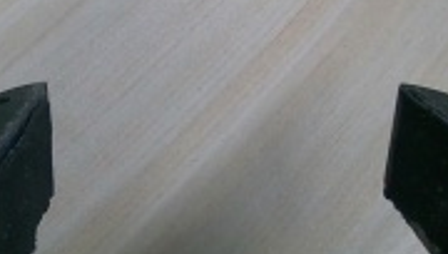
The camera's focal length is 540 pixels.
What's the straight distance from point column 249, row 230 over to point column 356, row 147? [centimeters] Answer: About 3.7cm.
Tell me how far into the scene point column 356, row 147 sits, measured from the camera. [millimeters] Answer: About 149mm.
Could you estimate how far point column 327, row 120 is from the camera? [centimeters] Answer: About 15.0cm.
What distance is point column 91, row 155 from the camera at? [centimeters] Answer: About 13.6cm.
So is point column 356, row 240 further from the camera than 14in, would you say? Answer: Nope.
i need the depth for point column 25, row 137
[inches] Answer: About 3.2in.
